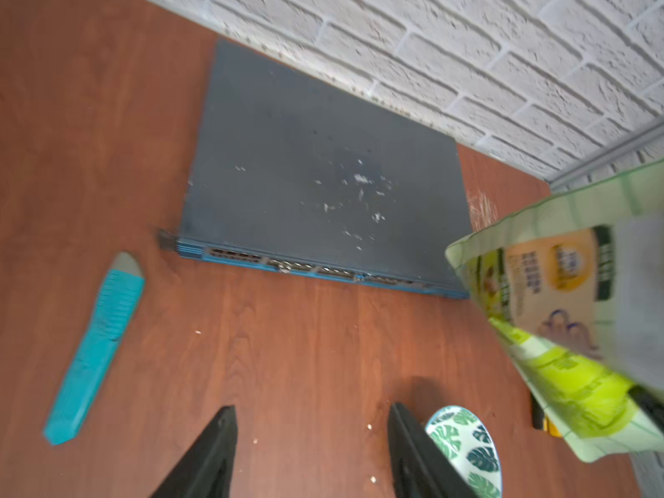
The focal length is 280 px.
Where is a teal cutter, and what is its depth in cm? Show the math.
Location: (96, 344)
Endpoints: (79, 344), (113, 358)
Span in the image = √((113 − 79)² + (358 − 344)²) = 37 px
Actual span ≈ 3.2 cm
Distance from the camera = focal length × actual span ÷ span in the image = 280 × 3.2 ÷ 37 = 24.2 cm
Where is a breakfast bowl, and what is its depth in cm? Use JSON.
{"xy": [468, 448], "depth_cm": 35.3}
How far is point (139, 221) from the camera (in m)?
0.316
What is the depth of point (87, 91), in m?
0.339
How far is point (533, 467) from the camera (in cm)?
43.0
